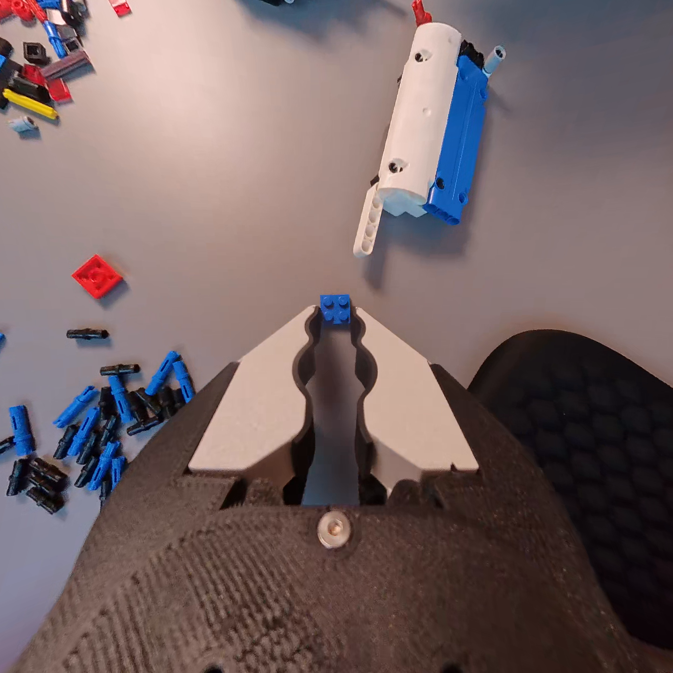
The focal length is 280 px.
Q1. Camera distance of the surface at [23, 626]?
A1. 13.6 centimetres.

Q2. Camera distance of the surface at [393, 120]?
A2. 14.7 centimetres.

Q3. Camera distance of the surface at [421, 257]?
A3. 16.2 centimetres.

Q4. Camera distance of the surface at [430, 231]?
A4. 16.2 centimetres.

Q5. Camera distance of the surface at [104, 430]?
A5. 13.8 centimetres.

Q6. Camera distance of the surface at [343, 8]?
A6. 16.1 centimetres.

